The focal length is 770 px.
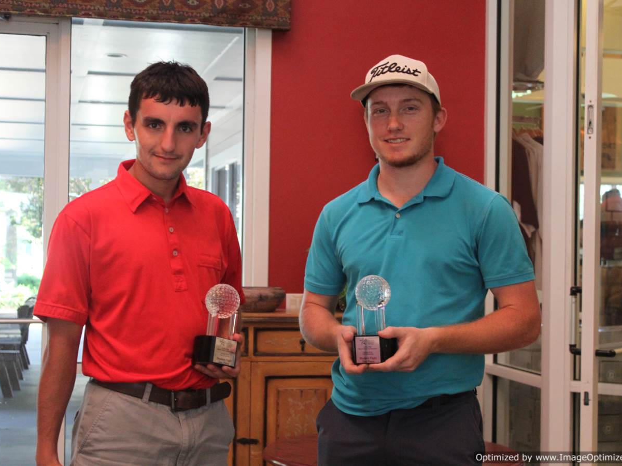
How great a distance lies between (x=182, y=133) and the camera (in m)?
1.81

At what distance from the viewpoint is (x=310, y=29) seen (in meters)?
4.14

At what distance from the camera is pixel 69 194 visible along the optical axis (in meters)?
3.99

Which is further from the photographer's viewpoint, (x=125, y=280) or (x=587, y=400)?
(x=587, y=400)

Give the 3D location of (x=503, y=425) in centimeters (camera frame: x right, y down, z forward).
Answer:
(104, 105, 419)

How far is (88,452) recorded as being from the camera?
5.52ft

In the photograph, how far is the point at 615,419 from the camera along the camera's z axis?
3.20 m

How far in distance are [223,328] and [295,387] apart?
1751 mm

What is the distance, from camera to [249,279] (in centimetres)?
409

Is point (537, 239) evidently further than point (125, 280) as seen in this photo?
Yes

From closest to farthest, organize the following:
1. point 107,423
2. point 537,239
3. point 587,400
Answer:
point 107,423 → point 587,400 → point 537,239

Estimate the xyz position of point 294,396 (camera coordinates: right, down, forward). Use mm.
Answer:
(-78, 760, 3568)

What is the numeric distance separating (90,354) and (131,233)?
11.5 inches

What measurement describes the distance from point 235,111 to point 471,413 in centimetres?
295

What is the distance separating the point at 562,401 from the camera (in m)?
3.43

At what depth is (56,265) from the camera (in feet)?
5.59

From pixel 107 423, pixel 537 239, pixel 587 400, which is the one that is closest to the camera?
pixel 107 423

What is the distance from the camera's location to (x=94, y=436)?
1676mm

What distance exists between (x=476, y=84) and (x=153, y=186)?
2.89 m

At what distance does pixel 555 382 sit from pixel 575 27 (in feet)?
5.17

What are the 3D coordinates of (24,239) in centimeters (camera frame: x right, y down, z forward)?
(-147, 3, 393)

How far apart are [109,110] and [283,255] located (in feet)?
4.26

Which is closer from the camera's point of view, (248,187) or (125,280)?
(125,280)
